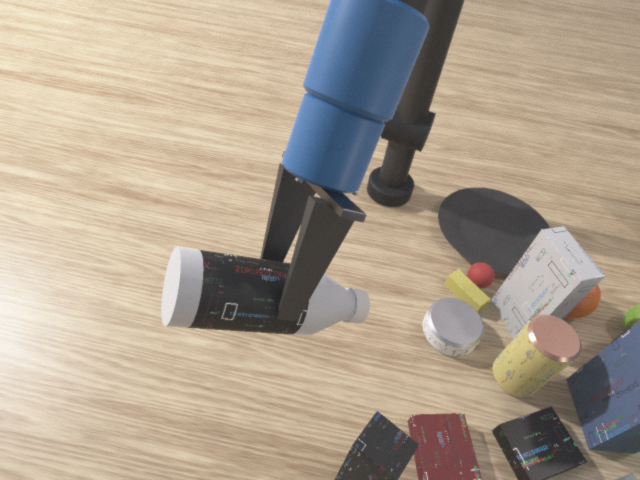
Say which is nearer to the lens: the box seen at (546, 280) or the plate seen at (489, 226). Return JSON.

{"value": "box"}

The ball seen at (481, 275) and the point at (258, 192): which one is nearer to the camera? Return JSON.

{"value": "ball seen at (481, 275)"}

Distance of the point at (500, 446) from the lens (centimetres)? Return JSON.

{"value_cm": 57.2}

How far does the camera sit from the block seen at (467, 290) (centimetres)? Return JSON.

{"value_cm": 70.2}

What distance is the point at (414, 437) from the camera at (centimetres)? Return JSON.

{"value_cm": 55.4}

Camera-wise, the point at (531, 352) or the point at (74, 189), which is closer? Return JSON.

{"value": "point at (531, 352)"}

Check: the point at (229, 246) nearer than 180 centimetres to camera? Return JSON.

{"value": true}

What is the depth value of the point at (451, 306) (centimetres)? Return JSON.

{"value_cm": 66.7}

